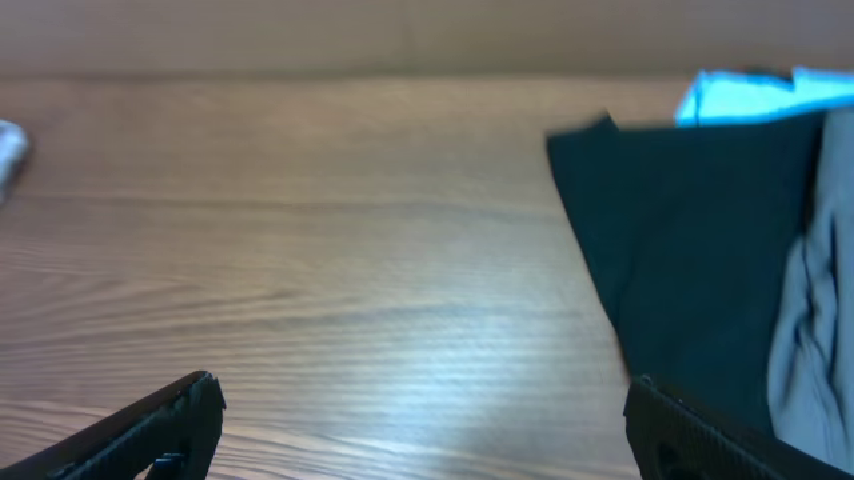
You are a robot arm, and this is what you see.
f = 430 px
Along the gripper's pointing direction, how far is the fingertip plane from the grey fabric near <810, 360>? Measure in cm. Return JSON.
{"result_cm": 18}
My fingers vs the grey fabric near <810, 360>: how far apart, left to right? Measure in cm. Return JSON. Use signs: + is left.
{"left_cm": -28}
